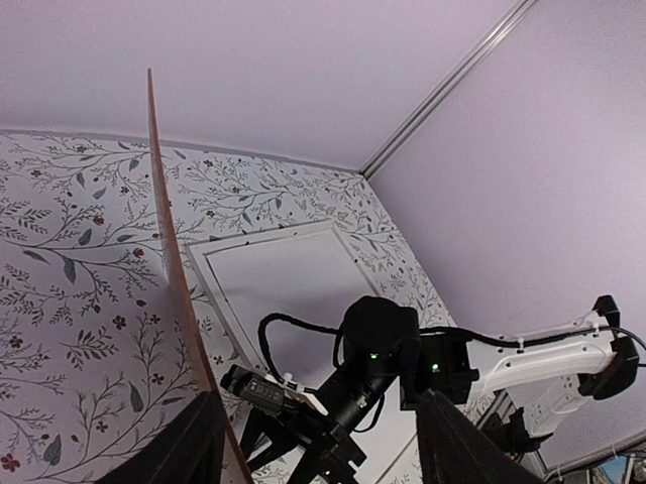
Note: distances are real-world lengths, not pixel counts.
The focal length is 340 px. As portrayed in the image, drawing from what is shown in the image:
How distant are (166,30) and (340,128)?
0.487 m

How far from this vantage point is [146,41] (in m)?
0.412

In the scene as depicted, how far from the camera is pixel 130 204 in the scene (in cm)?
45.0

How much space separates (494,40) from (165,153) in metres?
0.835

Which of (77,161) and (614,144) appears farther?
(614,144)

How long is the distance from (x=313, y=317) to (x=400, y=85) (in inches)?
23.07

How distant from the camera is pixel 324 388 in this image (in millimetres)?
322

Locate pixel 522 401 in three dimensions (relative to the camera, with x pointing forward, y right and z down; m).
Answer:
(0.706, 0.517, 0.421)

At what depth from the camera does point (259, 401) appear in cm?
26.3

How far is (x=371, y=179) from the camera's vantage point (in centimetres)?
101.0

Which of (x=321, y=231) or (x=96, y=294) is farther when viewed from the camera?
(x=321, y=231)

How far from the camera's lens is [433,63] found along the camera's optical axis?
74.8cm

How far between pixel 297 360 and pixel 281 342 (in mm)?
35

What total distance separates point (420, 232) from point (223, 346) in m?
0.661

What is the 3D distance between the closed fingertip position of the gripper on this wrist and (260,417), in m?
0.277

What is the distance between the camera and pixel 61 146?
418mm

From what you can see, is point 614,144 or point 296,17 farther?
point 614,144

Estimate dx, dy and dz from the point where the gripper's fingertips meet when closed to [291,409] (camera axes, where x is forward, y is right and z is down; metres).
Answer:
(0.199, -0.027, 0.109)

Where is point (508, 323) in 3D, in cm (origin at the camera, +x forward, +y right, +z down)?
(74.7, 46.5, 21.3)

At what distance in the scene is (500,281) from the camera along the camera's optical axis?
30.11 inches

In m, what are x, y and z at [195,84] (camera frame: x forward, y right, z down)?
(0.522, -0.213, -0.261)

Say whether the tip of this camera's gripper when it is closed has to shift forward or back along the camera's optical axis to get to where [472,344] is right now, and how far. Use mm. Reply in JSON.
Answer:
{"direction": "forward", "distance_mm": 237}

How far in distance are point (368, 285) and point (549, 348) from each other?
403 mm

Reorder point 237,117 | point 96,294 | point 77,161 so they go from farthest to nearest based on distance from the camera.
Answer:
point 237,117 > point 77,161 > point 96,294

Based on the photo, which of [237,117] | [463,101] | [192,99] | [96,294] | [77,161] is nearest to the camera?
[96,294]

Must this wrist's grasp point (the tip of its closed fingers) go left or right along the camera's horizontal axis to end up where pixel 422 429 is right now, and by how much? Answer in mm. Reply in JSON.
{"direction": "right", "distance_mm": 30}

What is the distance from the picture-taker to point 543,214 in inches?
27.16
